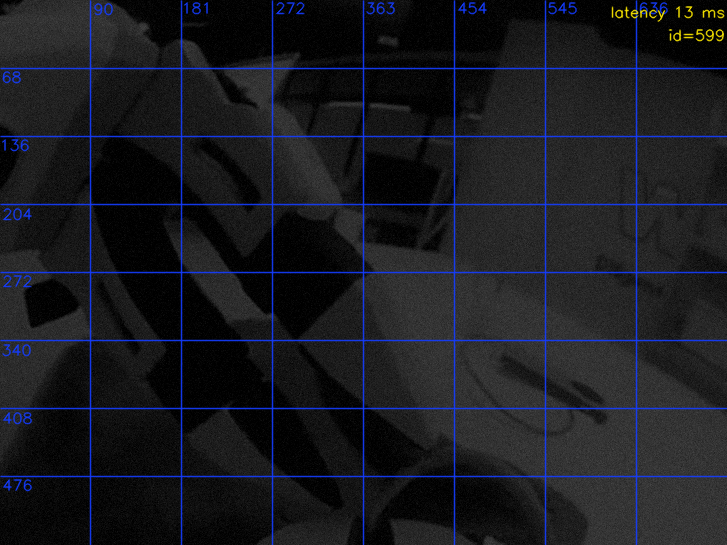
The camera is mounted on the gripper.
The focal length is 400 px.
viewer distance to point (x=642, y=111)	2.06 metres
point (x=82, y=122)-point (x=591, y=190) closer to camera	point (x=82, y=122)
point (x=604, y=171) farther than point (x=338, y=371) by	2.17 metres
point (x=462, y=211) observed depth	2.78 metres
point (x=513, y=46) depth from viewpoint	2.53 metres
